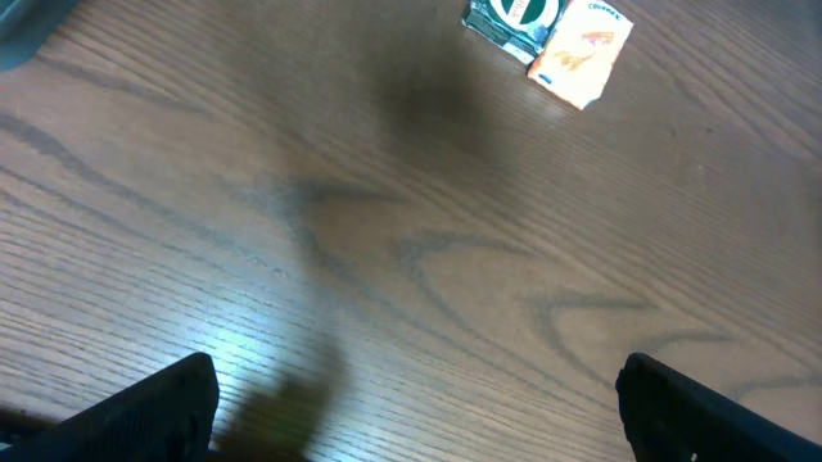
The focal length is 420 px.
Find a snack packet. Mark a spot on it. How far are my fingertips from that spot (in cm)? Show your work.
Where the fingertips would meet: pixel (409, 379), depth ≈ 9.5 cm
Snack packet: pixel (572, 68), depth ≈ 29.7 cm
Ahead = object depth - fingertip depth = 29.7 - 9.5 = 20.2 cm
Right of the fingertips ≈ 11.5 cm
Down from the fingertips ≈ -15.1 cm
Straight-line distance = sqrt(ahead^2 + right^2 + down^2) = sqrt(20.2^2 + 11.5^2 + (-15.1)^2) = 27.7 cm
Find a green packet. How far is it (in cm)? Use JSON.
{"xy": [515, 23], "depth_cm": 29.2}
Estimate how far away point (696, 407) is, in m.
0.070
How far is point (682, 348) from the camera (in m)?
0.341
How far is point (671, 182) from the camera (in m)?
0.348
